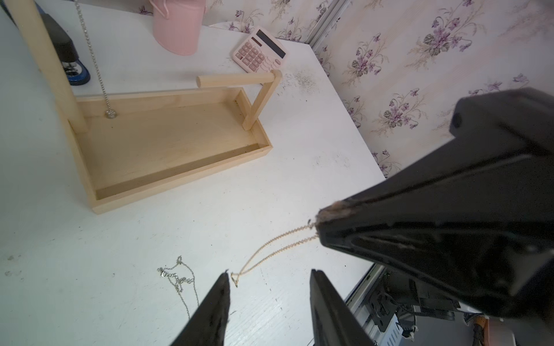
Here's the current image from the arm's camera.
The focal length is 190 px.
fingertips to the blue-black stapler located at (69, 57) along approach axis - 10 in
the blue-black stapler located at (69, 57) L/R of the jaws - Left
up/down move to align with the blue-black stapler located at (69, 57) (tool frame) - 4 in up
